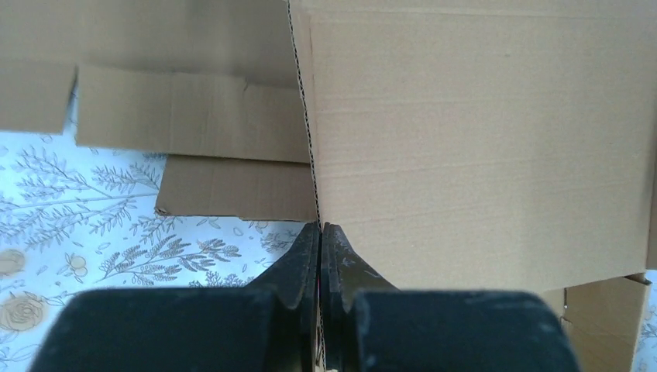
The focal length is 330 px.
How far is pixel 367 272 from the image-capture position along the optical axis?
8.8cm

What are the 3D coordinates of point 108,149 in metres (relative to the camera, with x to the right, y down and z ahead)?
(-0.174, -0.031, 0.259)

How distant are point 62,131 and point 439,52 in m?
0.264

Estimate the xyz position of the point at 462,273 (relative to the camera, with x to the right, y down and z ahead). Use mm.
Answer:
(84, 54, 211)

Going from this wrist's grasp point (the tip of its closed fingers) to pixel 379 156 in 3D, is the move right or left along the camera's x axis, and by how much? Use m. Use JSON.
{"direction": "right", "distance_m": 0.030}

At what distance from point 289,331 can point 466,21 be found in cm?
20.6

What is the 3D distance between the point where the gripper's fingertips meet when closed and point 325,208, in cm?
3.6

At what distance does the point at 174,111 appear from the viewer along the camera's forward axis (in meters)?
0.253

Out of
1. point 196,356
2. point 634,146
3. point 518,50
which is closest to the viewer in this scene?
point 196,356

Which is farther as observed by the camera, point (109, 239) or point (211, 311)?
point (109, 239)

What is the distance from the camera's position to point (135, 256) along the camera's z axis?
0.265 meters

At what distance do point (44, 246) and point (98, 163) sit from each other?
73mm

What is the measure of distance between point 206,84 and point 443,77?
0.175m

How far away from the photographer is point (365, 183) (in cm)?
18.9

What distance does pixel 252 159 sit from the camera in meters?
0.268

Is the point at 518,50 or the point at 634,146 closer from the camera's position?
the point at 518,50

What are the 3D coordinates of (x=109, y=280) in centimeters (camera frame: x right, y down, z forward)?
(-17.5, 7.2, 26.1)

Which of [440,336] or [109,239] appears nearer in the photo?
[440,336]

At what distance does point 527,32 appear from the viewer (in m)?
0.202

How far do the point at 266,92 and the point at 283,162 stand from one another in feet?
0.187

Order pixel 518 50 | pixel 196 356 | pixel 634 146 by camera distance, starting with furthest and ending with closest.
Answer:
1. pixel 634 146
2. pixel 518 50
3. pixel 196 356

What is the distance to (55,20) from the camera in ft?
0.790

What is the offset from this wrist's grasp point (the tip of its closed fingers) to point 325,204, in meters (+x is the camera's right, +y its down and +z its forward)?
(0.000, -0.010, 0.035)

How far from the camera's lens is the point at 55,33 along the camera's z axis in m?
0.241

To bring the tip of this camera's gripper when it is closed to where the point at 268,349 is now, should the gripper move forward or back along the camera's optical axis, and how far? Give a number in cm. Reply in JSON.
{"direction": "back", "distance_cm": 11.6}

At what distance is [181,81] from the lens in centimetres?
25.3

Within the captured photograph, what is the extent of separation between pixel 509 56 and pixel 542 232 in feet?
0.384
